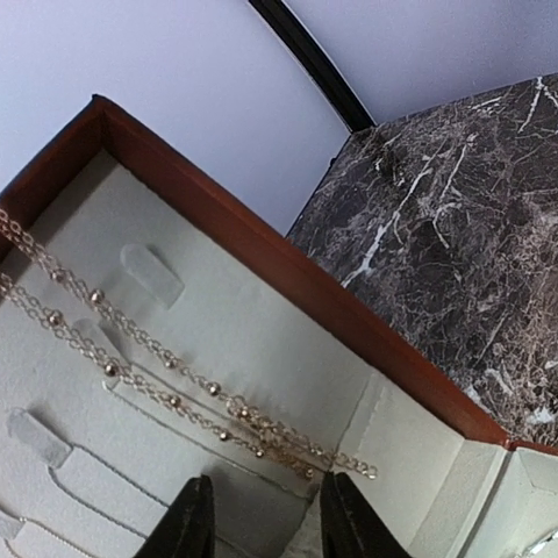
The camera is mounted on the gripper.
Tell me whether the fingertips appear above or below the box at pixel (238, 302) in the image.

Below.

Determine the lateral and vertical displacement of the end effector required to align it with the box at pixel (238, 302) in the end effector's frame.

Left 0.8 cm and up 3.7 cm.

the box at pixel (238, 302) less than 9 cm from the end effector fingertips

Yes.

